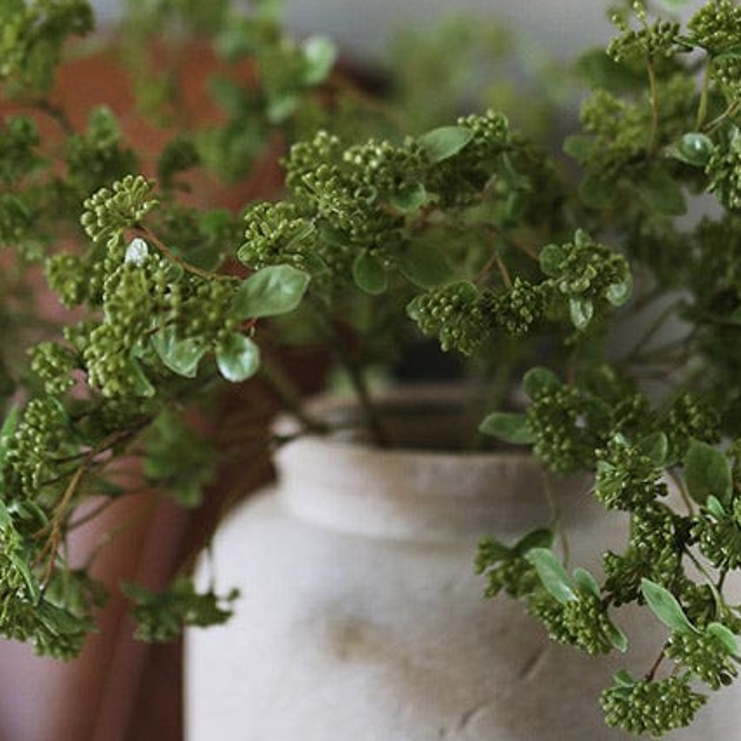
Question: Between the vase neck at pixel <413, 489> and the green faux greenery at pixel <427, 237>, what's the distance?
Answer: 0.1 m

